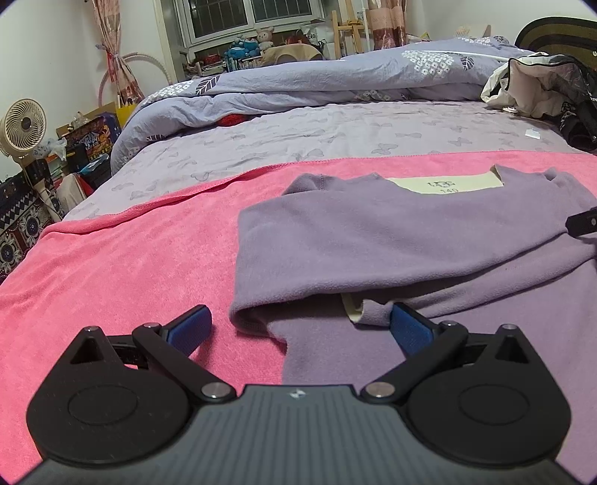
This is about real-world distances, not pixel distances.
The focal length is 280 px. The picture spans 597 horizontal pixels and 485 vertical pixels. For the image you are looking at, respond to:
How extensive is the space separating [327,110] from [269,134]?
244 mm

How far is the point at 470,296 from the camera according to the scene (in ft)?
0.421

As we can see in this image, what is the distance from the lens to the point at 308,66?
2.430 feet

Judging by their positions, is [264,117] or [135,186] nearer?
[135,186]

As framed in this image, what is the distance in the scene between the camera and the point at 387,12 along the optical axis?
1.424 m

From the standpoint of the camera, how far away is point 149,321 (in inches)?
6.31

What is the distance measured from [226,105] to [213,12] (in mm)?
2438

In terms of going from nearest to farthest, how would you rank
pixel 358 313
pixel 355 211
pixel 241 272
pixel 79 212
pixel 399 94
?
pixel 358 313
pixel 241 272
pixel 355 211
pixel 79 212
pixel 399 94

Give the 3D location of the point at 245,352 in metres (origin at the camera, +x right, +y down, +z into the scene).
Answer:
(-0.028, 0.056, 0.134)

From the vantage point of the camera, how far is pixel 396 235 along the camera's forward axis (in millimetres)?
173

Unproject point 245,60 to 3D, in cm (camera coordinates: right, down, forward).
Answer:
(-52.5, -176.1, 222.6)

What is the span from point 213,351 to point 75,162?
1667 mm

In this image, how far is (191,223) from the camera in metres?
0.268

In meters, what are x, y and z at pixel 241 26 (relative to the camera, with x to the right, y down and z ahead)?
(-0.596, -2.203, 2.147)

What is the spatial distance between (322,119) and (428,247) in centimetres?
54.6

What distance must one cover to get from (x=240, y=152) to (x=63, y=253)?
0.340 meters

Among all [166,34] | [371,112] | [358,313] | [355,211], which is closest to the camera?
[358,313]

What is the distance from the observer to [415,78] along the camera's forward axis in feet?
2.400

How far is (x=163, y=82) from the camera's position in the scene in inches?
69.80

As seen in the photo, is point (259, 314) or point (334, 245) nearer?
point (259, 314)

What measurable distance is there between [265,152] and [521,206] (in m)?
0.384

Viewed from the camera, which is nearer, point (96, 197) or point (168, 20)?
point (96, 197)

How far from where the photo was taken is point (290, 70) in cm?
73.9
